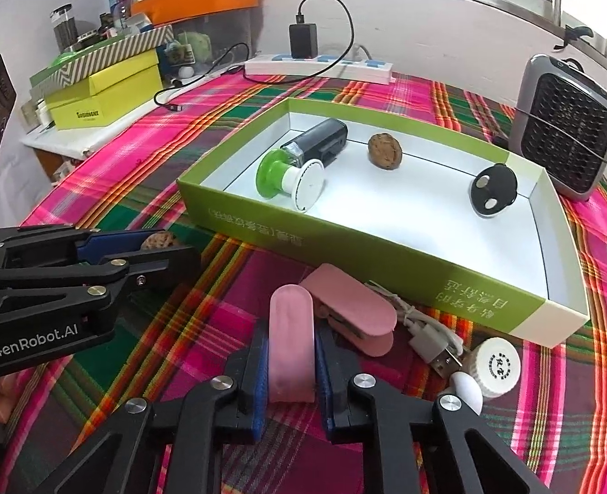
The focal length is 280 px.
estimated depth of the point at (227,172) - 19.1 cm
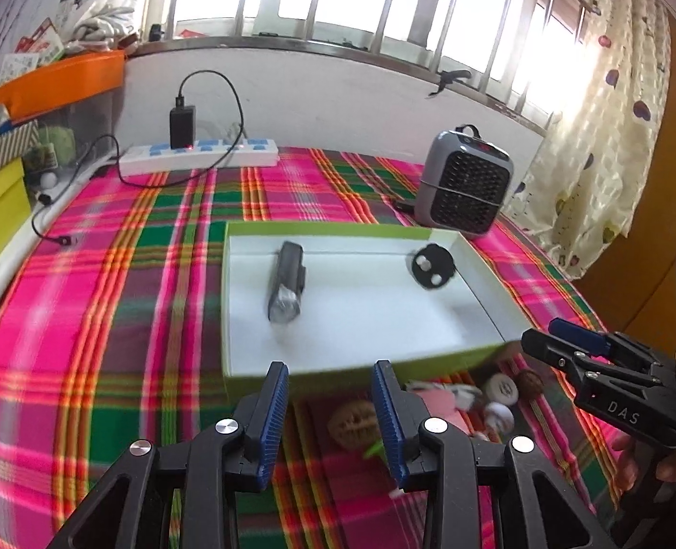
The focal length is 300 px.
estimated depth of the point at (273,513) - 11.1 cm
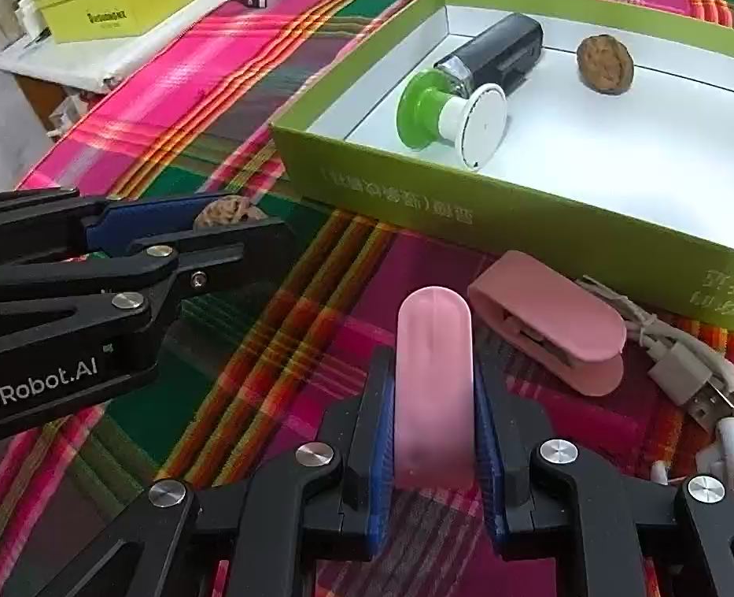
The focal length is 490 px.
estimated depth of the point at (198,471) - 13.9 cm
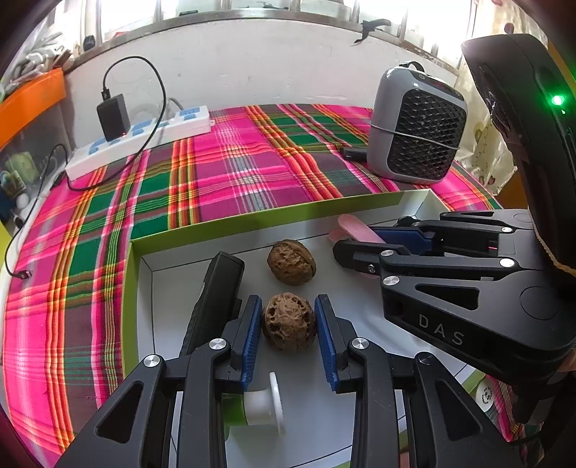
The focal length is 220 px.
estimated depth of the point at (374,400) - 4.9 cm
